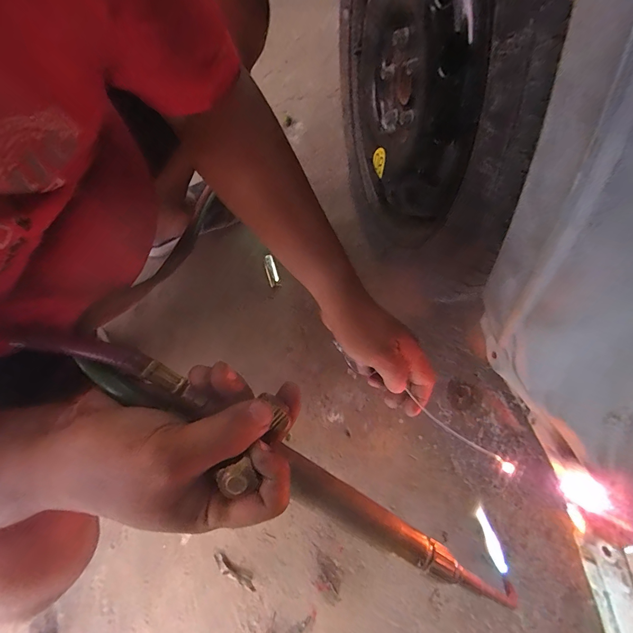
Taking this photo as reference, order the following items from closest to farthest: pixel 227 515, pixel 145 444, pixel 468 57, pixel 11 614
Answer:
pixel 145 444
pixel 227 515
pixel 11 614
pixel 468 57

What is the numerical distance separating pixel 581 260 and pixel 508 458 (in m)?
0.590

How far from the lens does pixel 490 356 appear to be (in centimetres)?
36.1

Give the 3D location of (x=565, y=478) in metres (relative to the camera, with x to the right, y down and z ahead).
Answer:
(0.250, 0.163, 0.340)

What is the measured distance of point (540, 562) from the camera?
1.980ft

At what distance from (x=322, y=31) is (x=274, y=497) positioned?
130.5cm

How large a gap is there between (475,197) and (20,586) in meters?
0.534

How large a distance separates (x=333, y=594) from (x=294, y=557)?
8.7 centimetres

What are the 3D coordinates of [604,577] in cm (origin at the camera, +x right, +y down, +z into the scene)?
(26.3, 23.8, 30.9)

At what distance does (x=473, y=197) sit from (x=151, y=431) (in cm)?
37.1

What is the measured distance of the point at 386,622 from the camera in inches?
22.50

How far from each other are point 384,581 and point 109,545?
0.484 metres

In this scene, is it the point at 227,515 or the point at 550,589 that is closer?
the point at 227,515

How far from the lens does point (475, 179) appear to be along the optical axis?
0.355 m

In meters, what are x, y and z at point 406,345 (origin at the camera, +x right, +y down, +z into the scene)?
(0.087, 0.028, 0.325)

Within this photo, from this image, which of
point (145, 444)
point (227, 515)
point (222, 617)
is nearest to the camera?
point (145, 444)

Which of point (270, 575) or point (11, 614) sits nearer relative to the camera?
point (11, 614)

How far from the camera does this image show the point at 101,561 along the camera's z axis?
58.7 centimetres

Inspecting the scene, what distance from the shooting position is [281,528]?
609 millimetres

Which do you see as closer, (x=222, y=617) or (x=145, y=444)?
(x=145, y=444)

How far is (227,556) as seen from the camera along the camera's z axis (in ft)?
1.934

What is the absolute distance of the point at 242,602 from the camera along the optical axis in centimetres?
57.2

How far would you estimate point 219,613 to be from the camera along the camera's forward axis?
566mm
